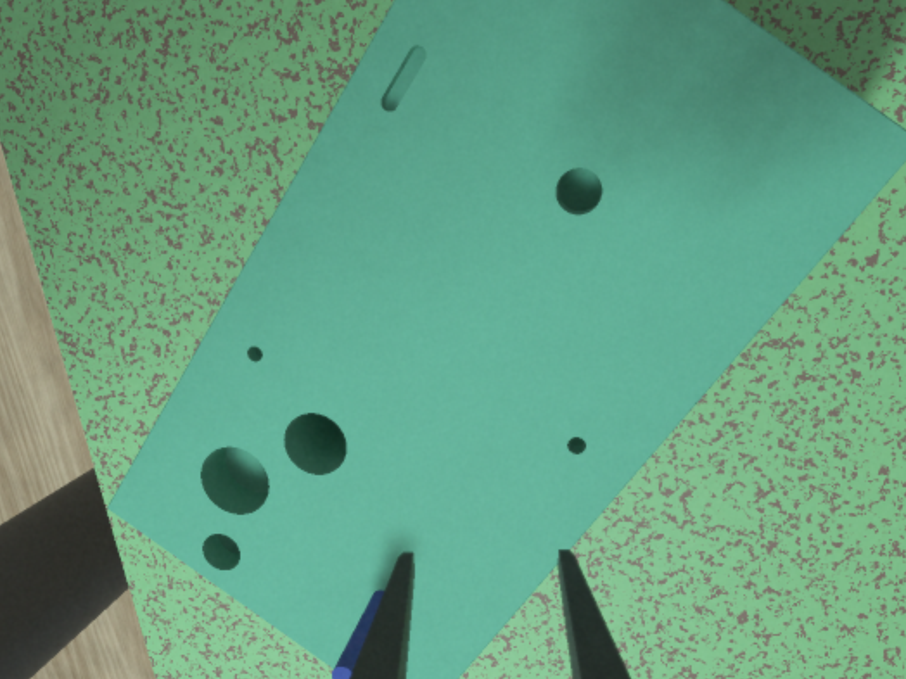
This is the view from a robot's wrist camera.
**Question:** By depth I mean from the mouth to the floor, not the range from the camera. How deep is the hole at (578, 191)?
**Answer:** 0.5 in

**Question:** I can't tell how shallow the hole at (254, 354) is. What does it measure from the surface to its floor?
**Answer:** 0.2 in

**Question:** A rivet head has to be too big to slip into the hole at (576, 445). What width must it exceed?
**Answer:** 0.2 in

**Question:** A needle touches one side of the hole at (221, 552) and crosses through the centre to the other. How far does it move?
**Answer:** 0.5 in

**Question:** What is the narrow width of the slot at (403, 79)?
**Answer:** 0.2 in

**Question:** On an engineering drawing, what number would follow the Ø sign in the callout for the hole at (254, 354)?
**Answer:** 0.2 in

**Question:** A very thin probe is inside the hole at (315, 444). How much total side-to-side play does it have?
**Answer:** 0.8 in

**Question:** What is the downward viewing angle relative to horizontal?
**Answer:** 72 degrees

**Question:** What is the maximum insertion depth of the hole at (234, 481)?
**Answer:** 0.6 in

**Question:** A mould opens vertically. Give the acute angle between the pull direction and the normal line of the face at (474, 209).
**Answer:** 0 degrees

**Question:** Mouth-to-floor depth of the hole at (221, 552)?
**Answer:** 0.4 in

